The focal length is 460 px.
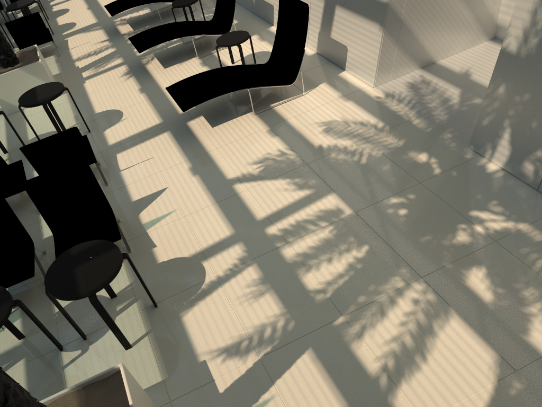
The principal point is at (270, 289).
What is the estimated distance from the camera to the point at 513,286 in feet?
13.0

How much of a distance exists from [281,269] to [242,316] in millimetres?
651

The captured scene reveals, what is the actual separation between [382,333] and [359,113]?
3.62 m

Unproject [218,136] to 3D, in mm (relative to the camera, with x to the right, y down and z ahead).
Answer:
(-742, -2146, 6502)

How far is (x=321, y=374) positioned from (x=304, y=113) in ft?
13.8

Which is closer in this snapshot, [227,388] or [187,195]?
[227,388]

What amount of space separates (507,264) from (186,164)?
13.5 feet

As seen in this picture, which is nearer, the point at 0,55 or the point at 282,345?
the point at 282,345

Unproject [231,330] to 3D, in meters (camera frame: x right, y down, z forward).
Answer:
(-0.36, 0.38, 4.19)

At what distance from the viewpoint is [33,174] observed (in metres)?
6.76

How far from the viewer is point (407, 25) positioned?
620 cm

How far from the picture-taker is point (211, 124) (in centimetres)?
678

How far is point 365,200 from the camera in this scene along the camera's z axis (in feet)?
16.6

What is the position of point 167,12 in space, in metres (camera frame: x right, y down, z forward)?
(-2.37, -6.33, 10.57)

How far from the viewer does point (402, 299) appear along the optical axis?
4.07 meters

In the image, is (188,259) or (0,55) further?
(0,55)

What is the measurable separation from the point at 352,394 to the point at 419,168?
293cm

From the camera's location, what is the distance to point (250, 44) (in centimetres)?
769

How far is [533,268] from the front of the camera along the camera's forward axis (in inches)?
159

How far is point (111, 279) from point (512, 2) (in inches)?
261

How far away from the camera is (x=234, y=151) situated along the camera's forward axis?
6.18 metres

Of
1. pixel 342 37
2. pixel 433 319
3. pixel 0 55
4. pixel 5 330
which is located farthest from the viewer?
pixel 0 55

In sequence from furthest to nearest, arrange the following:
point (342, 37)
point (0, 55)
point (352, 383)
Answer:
point (0, 55) > point (342, 37) > point (352, 383)
